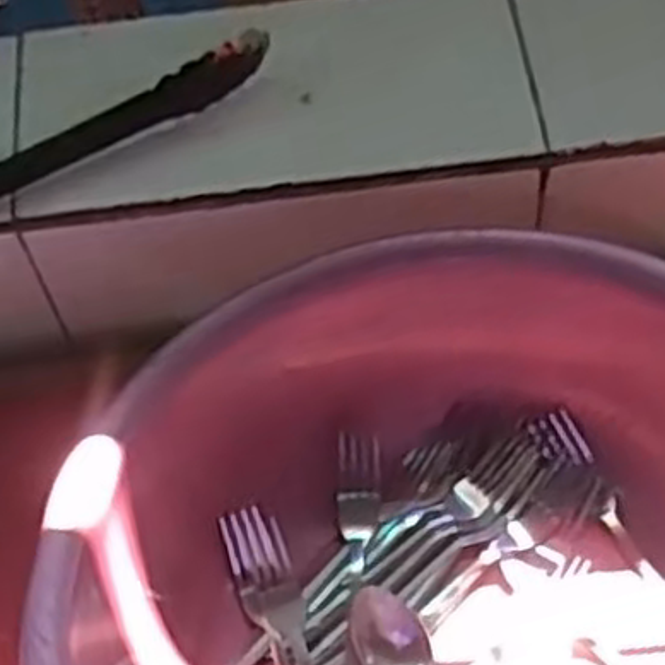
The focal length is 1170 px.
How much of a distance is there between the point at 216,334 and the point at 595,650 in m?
0.257

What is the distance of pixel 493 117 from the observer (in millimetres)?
688

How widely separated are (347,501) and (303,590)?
0.182ft

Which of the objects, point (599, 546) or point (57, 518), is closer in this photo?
point (57, 518)

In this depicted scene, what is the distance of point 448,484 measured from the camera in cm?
64.9

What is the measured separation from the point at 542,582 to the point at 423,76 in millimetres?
308

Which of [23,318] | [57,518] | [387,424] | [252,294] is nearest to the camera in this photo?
[57,518]

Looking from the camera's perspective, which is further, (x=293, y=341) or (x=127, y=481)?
(x=293, y=341)

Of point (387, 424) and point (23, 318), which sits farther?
point (23, 318)

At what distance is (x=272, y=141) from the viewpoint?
2.266ft

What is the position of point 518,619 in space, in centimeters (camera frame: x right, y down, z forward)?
(9.9, 15.3, 60.9)

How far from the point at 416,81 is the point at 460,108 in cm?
3.6

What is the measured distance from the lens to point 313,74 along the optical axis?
717mm

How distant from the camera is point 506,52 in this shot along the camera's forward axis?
2.346 feet

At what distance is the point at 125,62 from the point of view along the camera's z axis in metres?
0.745

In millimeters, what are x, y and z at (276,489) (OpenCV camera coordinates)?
(-31, 86, 631)

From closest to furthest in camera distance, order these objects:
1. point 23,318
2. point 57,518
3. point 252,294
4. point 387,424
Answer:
point 57,518, point 252,294, point 387,424, point 23,318

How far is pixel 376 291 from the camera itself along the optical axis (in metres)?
0.633

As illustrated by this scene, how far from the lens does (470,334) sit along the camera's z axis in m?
0.658

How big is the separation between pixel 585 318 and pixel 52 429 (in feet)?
1.085

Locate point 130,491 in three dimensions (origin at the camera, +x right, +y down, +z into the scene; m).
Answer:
(-0.099, 0.078, 0.572)

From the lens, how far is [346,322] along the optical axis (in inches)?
25.03

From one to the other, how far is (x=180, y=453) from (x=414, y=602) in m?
0.148
